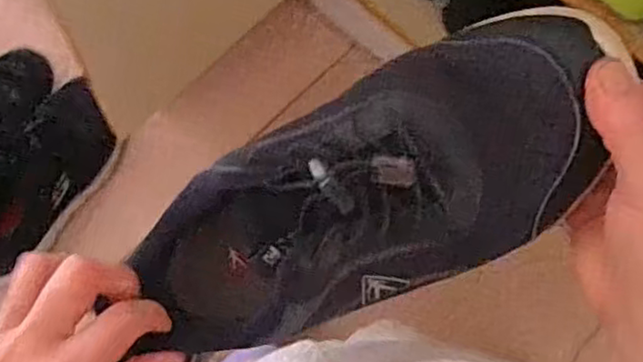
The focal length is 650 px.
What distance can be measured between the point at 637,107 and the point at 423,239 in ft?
0.37

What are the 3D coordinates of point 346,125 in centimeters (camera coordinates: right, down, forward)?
(1.2, -2.7, 33.2)

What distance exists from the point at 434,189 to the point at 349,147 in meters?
0.05

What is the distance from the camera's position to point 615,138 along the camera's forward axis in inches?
11.20

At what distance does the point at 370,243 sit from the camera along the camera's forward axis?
33.3 centimetres

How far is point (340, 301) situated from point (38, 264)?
0.527 ft

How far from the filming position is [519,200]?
1.055ft

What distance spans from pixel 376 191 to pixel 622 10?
1.476ft

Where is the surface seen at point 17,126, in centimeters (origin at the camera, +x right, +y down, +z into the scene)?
(-38.7, -6.9, 81.8)

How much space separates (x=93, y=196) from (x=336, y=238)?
0.62 m

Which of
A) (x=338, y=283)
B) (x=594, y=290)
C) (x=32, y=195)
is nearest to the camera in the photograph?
(x=594, y=290)

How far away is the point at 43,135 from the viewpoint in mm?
817

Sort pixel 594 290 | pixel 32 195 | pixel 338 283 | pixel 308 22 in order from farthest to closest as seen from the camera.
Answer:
pixel 308 22 → pixel 32 195 → pixel 338 283 → pixel 594 290

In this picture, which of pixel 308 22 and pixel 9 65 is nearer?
pixel 9 65

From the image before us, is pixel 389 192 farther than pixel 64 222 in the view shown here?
No

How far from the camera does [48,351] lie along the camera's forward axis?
30.3 centimetres

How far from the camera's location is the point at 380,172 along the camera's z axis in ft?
1.03

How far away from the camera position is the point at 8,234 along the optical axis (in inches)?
31.19

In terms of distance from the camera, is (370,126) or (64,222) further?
(64,222)

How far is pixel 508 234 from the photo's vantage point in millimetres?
330

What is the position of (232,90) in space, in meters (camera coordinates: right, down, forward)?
(-0.132, -0.132, 0.964)

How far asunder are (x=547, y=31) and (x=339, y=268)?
150 mm

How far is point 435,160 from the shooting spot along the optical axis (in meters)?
0.32
